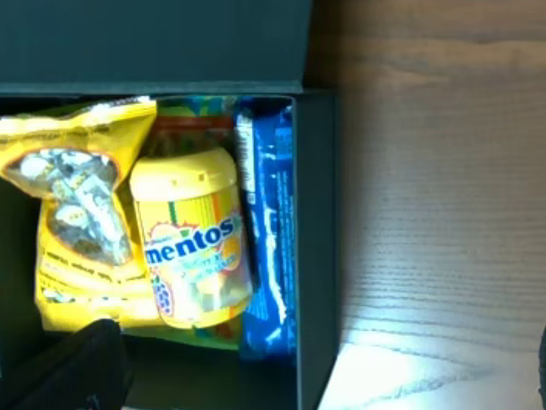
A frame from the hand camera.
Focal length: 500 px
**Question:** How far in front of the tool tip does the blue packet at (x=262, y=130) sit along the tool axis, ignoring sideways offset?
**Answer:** About 0.184 m, forward only.

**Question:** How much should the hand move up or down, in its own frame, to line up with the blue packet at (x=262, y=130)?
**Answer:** The gripper should go 0.020 m down.

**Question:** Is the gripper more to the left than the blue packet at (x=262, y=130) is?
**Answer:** Nope.

